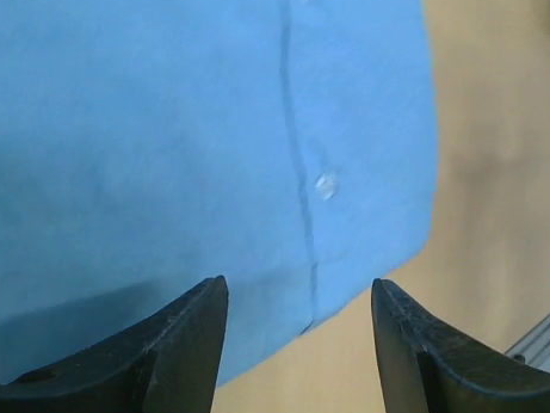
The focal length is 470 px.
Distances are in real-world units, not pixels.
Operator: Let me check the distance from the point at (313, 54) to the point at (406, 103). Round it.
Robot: Roughly 0.09 metres
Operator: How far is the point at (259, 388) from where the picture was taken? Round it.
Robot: Roughly 0.23 metres
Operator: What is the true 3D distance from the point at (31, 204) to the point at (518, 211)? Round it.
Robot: Roughly 0.50 metres
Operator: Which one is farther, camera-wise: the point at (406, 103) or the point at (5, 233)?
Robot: The point at (406, 103)
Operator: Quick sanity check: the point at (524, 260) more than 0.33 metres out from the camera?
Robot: Yes
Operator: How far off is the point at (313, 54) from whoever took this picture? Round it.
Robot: Roughly 0.20 metres
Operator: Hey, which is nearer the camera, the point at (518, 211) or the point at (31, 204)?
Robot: The point at (31, 204)
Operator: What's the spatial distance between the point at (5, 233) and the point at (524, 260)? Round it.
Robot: Roughly 0.55 metres
